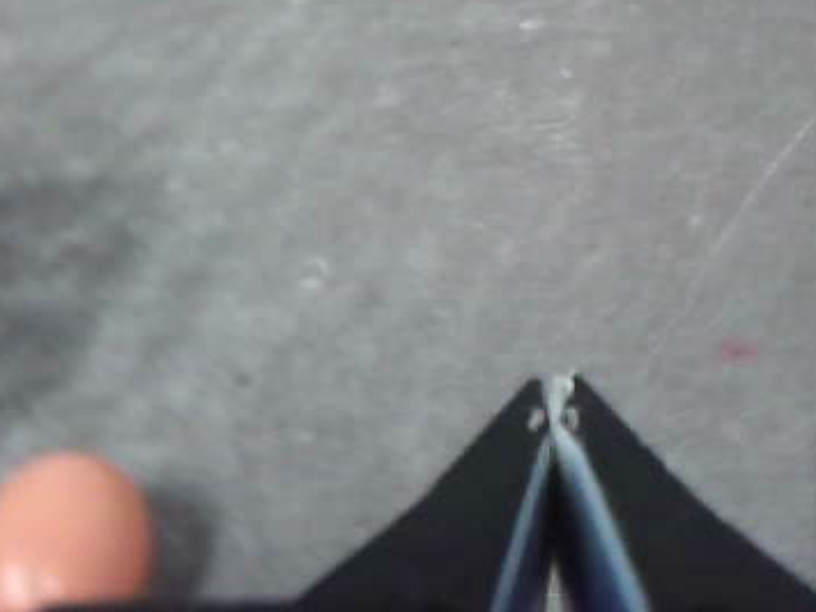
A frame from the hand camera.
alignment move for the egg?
To face the egg head-on, the hand should translate 112 mm to the left and 80 mm down.
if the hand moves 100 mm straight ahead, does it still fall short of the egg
No
